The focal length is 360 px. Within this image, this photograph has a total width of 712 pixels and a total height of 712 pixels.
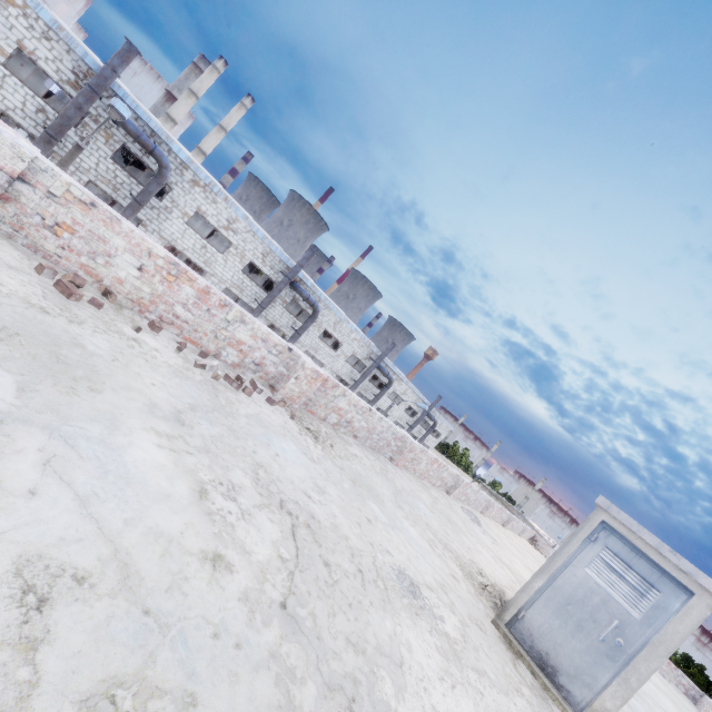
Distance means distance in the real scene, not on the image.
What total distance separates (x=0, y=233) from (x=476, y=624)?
6.75 meters

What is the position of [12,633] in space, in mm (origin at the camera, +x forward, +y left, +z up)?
(1188, 1146, -927)

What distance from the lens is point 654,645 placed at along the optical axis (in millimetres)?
4070

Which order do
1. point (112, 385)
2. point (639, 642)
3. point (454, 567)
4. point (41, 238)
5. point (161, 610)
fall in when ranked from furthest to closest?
point (454, 567) > point (639, 642) > point (41, 238) > point (112, 385) > point (161, 610)

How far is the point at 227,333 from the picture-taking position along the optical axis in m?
5.13

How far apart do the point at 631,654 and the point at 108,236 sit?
24.8 ft

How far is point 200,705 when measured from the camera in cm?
143

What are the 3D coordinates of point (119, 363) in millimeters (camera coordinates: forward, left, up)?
(3104, 2061, -63)

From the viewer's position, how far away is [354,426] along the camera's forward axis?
7832mm

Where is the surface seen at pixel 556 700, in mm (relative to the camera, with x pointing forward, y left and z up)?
(4266, -2406, -4126)

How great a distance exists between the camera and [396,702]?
2281 mm

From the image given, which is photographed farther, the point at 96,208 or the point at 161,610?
the point at 96,208

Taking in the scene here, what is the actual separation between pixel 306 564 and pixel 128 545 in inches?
55.9

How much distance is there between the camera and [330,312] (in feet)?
100

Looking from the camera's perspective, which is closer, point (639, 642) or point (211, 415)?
point (211, 415)

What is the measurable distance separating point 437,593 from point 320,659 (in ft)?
9.03

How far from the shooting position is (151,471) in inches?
91.1

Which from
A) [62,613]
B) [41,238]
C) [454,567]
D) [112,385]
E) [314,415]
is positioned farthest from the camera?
[314,415]

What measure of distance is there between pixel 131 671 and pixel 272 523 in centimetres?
153

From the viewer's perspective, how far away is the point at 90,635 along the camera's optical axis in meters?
1.35

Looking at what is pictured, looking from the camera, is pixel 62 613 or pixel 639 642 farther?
pixel 639 642

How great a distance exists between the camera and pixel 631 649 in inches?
164

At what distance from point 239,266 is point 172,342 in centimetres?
2160
